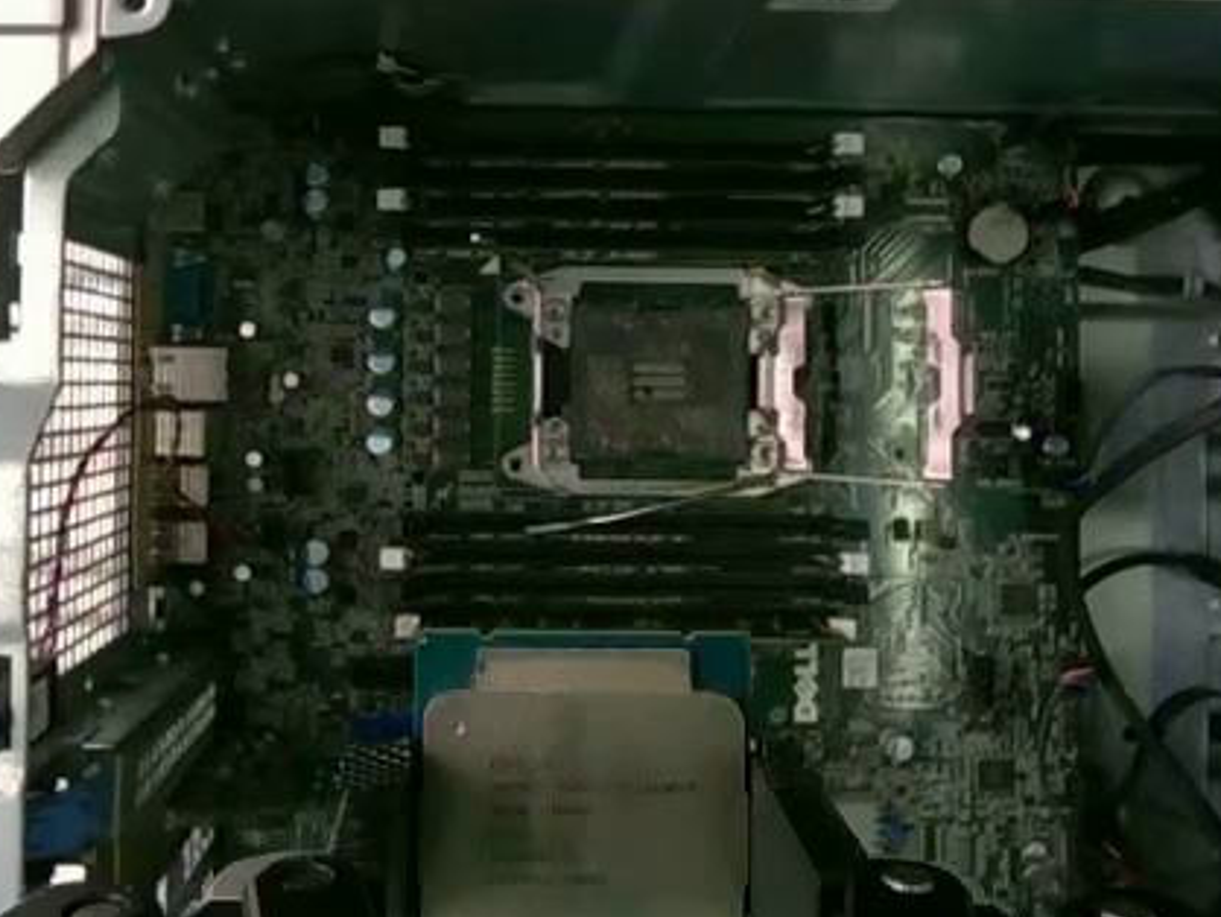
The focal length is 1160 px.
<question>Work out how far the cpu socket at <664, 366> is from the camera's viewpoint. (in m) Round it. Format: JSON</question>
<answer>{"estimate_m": 0.38}</answer>
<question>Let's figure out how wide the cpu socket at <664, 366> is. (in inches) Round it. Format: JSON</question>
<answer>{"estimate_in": 3}</answer>
